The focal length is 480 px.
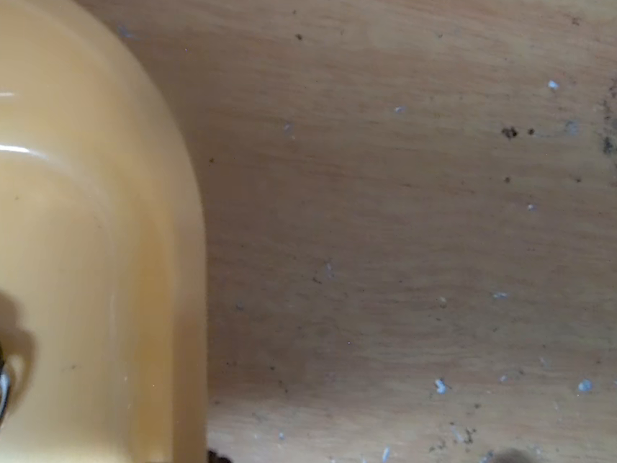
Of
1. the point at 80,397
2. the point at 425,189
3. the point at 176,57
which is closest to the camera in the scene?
the point at 80,397

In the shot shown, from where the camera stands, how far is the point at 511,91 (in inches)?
7.28

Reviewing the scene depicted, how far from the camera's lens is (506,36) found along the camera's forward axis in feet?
0.611

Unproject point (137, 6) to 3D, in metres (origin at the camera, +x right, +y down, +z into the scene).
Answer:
(-0.054, -0.067, 0.143)

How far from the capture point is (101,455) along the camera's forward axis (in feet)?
0.405

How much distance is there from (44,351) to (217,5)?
11.3 cm

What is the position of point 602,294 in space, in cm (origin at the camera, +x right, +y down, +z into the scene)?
(8.9, 1.8, 18.9)

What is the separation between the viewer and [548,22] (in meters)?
0.192

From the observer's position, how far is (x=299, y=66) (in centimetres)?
16.0

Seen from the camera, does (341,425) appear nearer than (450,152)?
Yes

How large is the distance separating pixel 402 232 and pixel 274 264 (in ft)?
0.139

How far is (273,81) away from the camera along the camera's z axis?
156 millimetres

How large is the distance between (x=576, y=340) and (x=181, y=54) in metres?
0.151

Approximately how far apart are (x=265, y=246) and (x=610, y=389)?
117 millimetres

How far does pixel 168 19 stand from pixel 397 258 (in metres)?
0.101

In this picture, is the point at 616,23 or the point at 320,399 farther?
the point at 616,23

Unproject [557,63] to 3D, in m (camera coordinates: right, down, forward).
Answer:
(0.079, -0.054, 0.192)

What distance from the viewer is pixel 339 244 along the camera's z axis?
0.522ft

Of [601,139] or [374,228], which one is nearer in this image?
[374,228]

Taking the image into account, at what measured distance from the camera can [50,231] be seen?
122 millimetres

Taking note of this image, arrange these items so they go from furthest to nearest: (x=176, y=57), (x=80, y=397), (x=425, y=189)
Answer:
(x=425, y=189)
(x=176, y=57)
(x=80, y=397)

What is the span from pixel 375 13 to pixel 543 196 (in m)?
0.078

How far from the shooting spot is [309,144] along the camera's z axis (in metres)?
0.159
